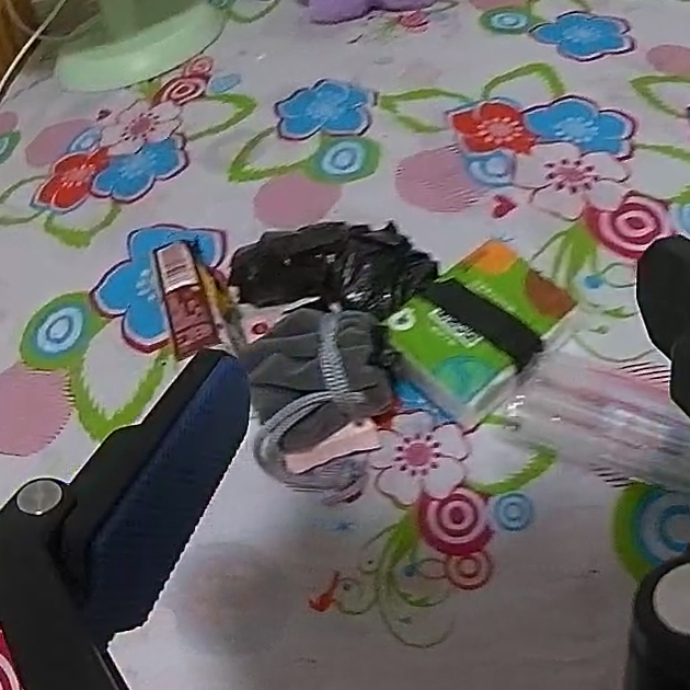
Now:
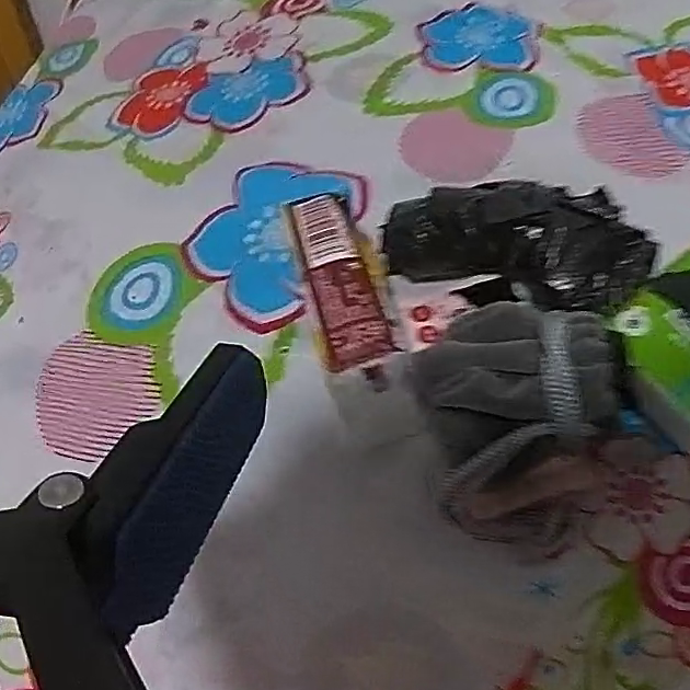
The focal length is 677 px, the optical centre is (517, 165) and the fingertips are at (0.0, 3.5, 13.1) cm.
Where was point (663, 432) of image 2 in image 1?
[437, 406]
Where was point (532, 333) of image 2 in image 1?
[314, 328]
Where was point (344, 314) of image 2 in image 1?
[184, 322]
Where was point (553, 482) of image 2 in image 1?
[348, 444]
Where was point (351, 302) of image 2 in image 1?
[189, 313]
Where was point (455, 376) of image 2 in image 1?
[261, 362]
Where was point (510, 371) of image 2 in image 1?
[299, 356]
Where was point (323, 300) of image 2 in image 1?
[172, 314]
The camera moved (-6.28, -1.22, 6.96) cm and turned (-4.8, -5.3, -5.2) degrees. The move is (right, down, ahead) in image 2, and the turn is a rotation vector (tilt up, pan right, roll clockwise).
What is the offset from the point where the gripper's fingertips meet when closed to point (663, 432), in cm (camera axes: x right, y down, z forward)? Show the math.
Match in image 1: (437, 406)
Lens distortion: too large to triangulate
Depth ≈ 20.0 cm
Right of the camera ≈ 4.6 cm
Down from the camera ≈ 8.5 cm
Offset = (right, down, depth) - fingertips = (4.6, 8.5, 20.0) - (0.0, 3.5, 13.1) = (4.6, 5.0, 6.9) cm
Would the fingertips close on that exact spot? no
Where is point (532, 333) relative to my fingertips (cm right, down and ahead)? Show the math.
Match in image 1: (314, 328)
Lens distortion: too large to triangulate
Depth ≈ 18.7 cm
Right of the camera = (x - centre x) · depth / focal length = (532 - 517) · 18.7 / 677 = 0.4 cm
Down from the camera = (y - centre y) · depth / focal length = (333 - 165) · 18.7 / 677 = 4.6 cm
Offset = (right, down, depth) - fingertips = (0.4, 4.6, 18.7) - (0.0, 3.5, 13.1) = (0.4, 1.1, 5.6) cm
Would the fingertips close on that exact spot? no
